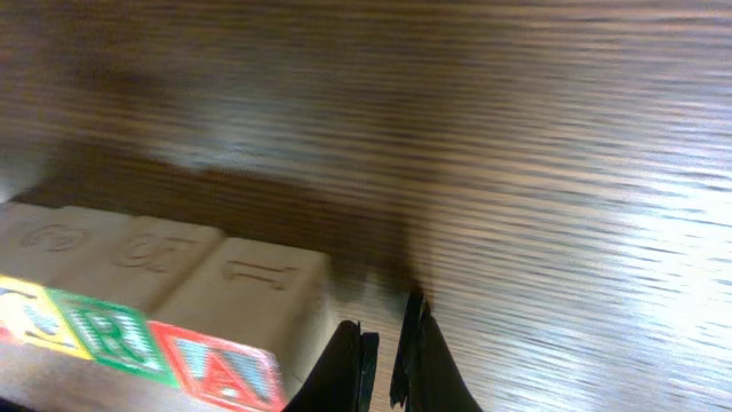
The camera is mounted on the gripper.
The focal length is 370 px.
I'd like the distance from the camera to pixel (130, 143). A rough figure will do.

About 0.10 meters.

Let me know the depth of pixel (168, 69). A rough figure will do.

About 0.08 meters.

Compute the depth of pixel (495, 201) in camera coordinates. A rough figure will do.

About 0.07 meters.

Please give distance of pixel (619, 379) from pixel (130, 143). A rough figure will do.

About 0.14 meters.

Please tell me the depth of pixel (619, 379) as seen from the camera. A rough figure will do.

About 0.09 meters.

